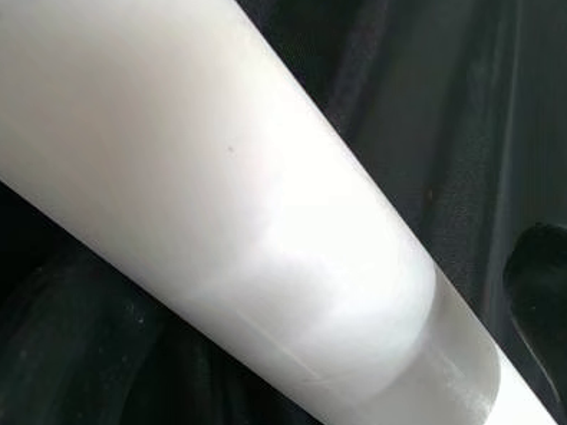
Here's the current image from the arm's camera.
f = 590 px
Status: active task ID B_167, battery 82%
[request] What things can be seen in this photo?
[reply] A white cylindrical object and dark, shiny material
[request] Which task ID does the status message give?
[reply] B_167
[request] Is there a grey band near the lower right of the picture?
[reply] Yes, there is
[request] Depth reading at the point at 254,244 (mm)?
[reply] About 72 mm.
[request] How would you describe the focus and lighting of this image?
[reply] The image is soft and slightly blurry, with bright areas on the pale surface and deep shadows around it.
